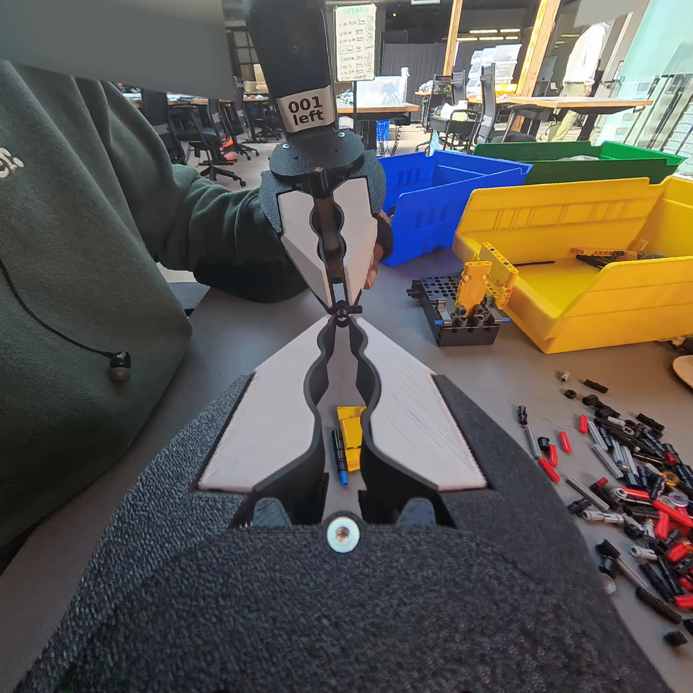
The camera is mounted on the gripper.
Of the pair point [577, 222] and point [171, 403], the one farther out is point [577, 222].
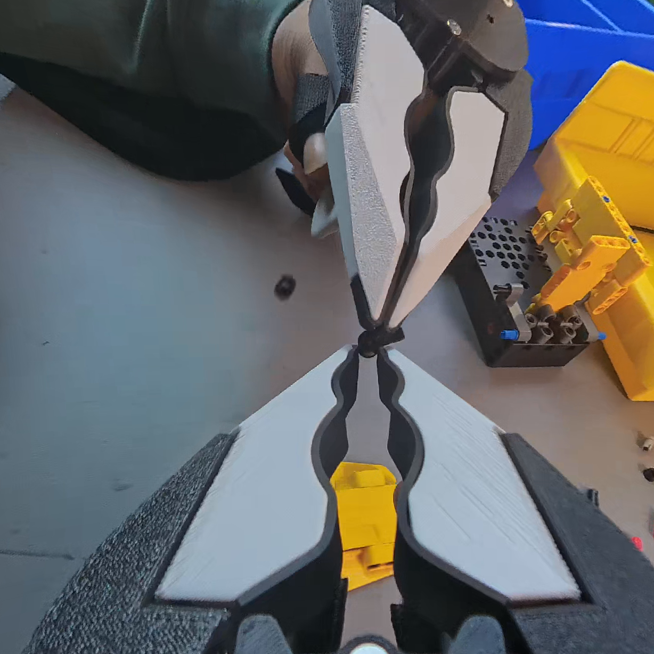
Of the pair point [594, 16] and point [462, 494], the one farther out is point [594, 16].
